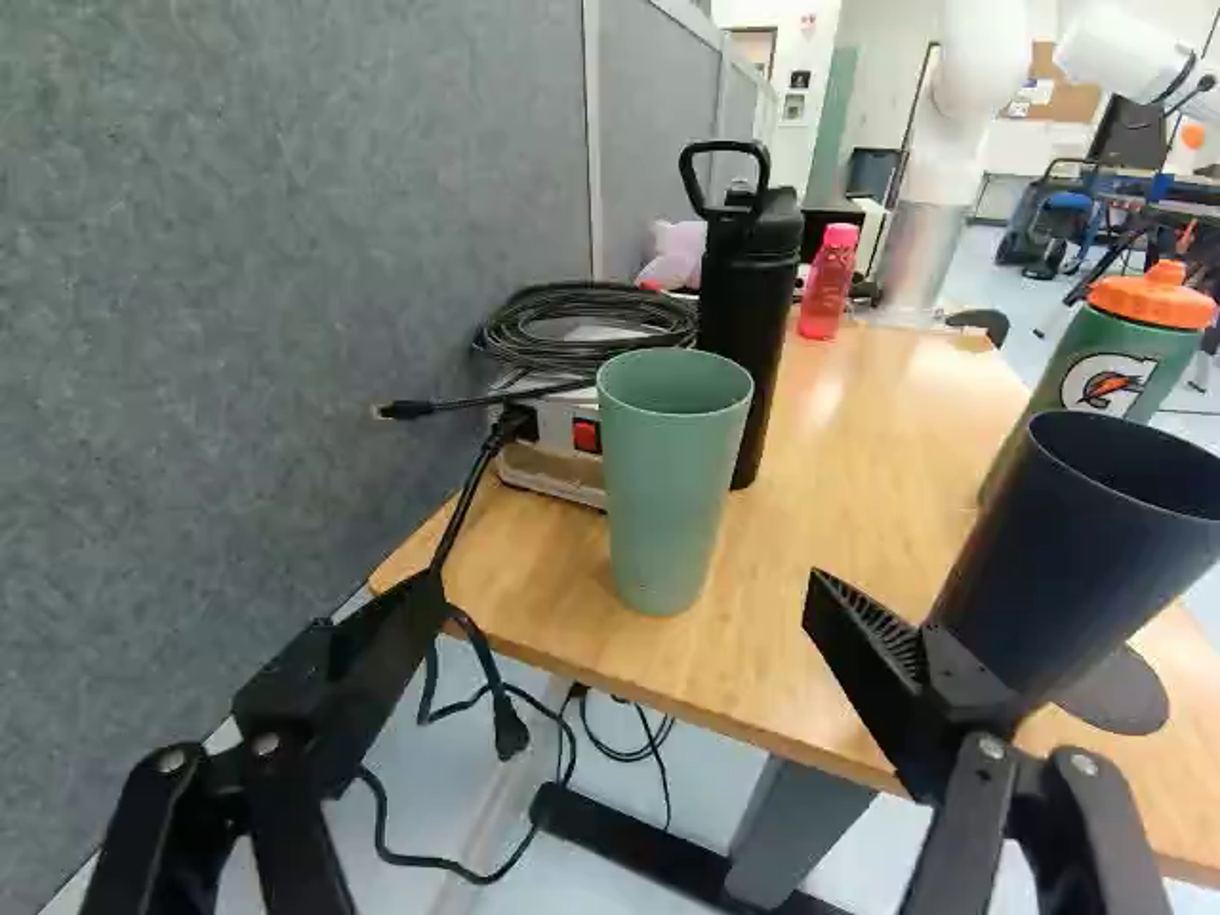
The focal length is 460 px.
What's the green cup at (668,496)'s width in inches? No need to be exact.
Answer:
Approx. 3 in
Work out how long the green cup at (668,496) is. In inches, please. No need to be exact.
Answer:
Approx. 7 in
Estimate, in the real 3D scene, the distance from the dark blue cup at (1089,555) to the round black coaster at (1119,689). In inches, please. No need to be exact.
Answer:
Approx. 7 in
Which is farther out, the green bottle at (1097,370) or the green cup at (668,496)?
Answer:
The green bottle
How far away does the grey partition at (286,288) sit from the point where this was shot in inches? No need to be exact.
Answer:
Approx. 12 in
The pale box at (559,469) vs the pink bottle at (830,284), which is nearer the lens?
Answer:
The pale box
